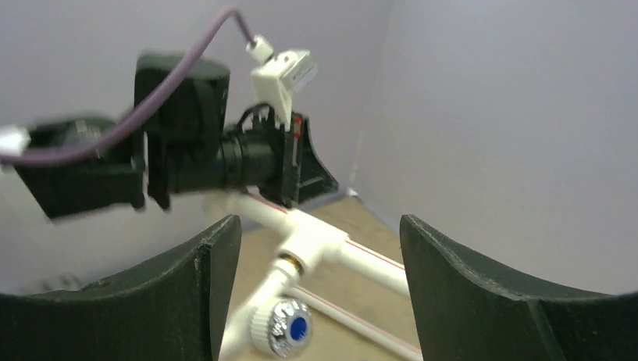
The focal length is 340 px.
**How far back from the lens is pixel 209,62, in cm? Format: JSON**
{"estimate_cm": 28.0}

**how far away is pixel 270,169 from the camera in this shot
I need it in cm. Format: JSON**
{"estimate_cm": 33.8}

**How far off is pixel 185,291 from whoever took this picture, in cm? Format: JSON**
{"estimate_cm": 9.0}

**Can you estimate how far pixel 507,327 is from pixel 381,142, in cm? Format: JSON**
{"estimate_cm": 87.4}

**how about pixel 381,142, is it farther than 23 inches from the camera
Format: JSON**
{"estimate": true}

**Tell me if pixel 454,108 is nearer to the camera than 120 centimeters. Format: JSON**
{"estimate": true}

